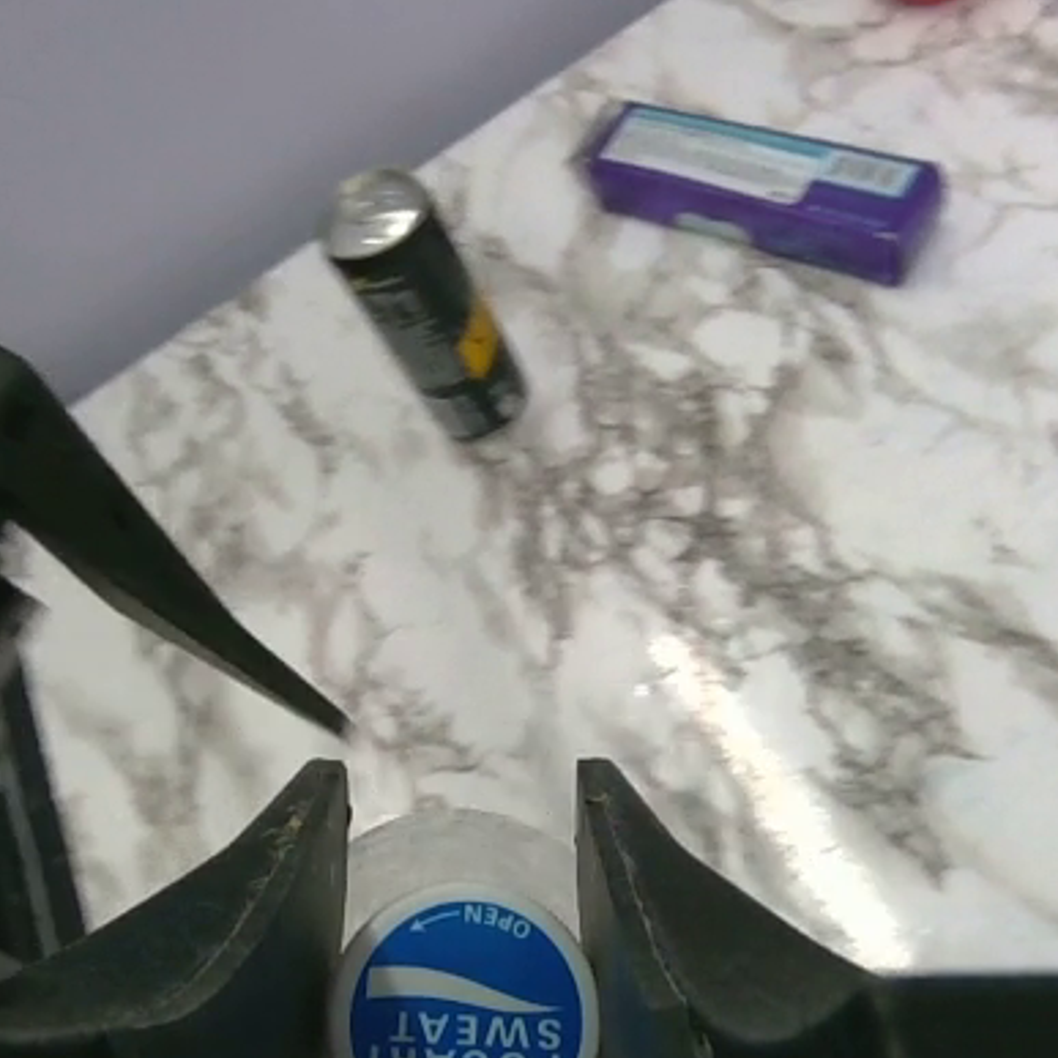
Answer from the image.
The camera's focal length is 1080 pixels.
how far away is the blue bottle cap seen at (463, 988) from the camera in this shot 0.112 m.
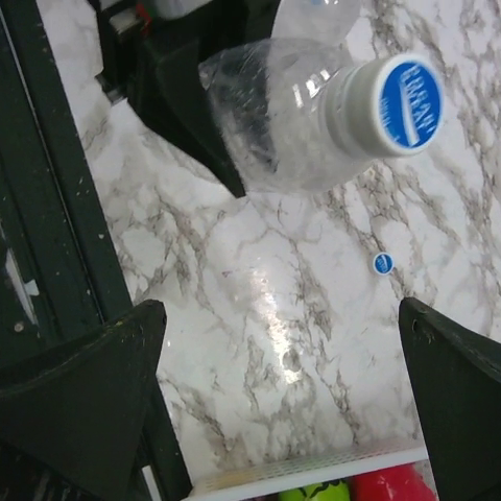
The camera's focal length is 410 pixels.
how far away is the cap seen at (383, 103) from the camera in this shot 0.114 m.
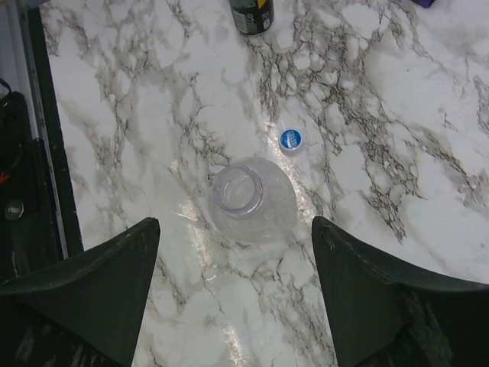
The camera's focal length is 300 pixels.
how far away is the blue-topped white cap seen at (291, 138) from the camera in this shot 0.363 m.
